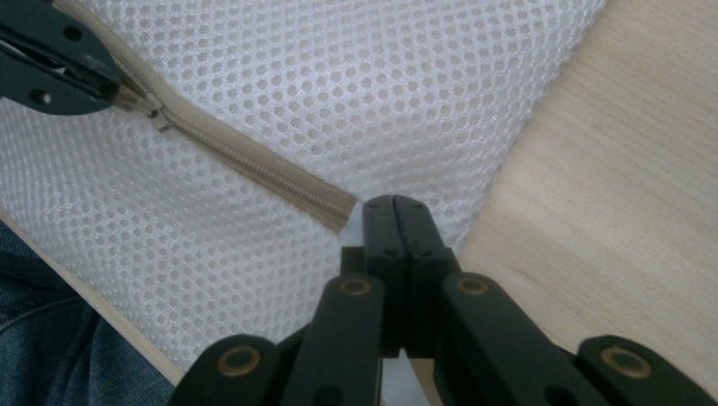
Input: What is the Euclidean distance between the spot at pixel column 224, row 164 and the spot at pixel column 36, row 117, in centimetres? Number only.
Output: 7.9
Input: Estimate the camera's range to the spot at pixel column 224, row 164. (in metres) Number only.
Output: 0.119
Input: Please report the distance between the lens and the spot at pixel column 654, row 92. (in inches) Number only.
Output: 4.2
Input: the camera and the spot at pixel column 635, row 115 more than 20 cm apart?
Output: no
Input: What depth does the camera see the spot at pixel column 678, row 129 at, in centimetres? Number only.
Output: 10.6
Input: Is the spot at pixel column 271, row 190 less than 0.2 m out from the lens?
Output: yes
